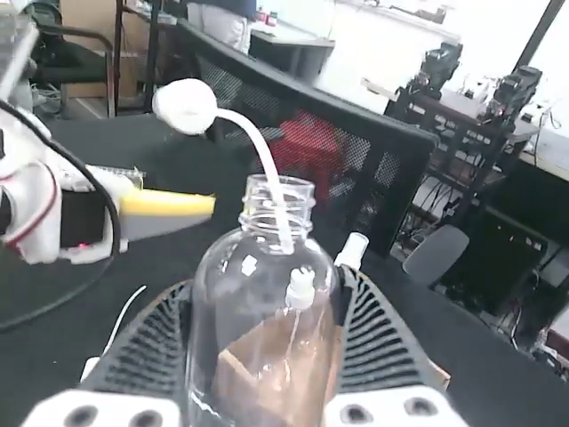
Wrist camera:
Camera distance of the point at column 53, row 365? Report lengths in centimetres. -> 33.1
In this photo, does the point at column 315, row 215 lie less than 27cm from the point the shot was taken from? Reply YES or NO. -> NO.
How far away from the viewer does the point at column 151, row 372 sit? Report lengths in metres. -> 0.088
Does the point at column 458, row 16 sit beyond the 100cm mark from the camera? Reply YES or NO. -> YES.
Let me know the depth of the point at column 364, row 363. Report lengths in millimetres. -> 89
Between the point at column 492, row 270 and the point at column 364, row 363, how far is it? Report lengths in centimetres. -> 179.9
